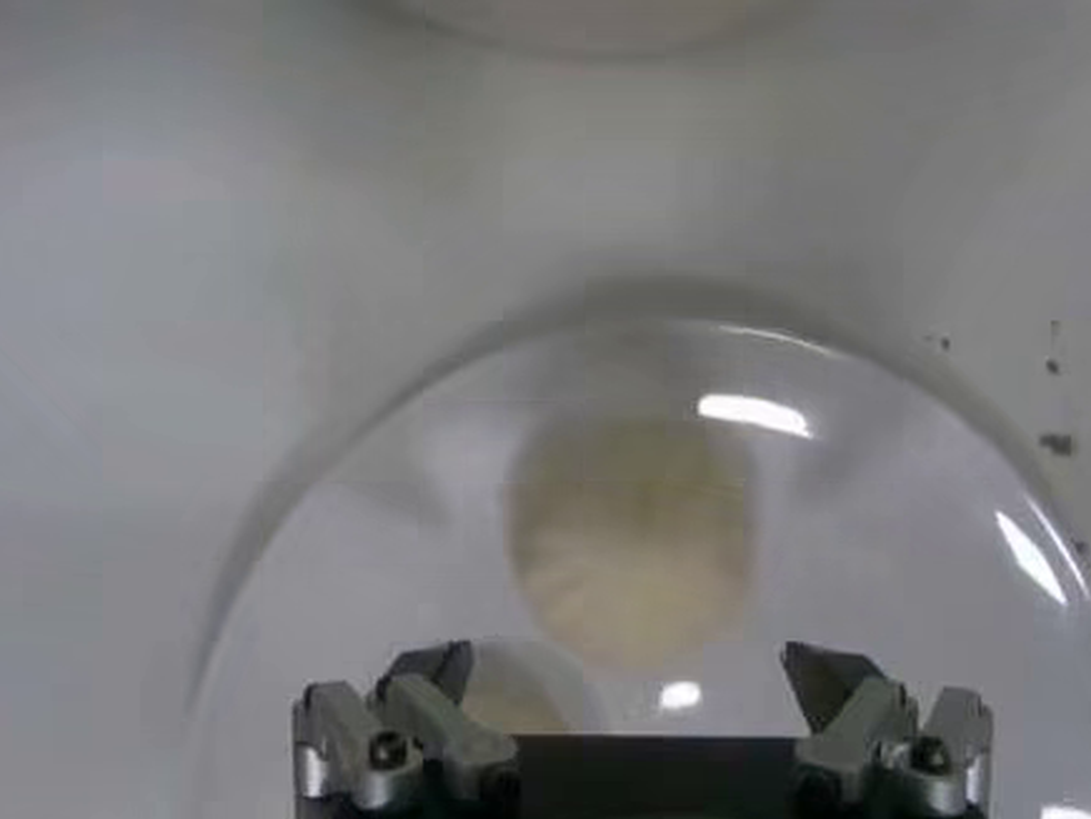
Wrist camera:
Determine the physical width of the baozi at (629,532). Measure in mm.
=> approx. 82 millimetres
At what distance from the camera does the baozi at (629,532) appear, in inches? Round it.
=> approx. 11 inches
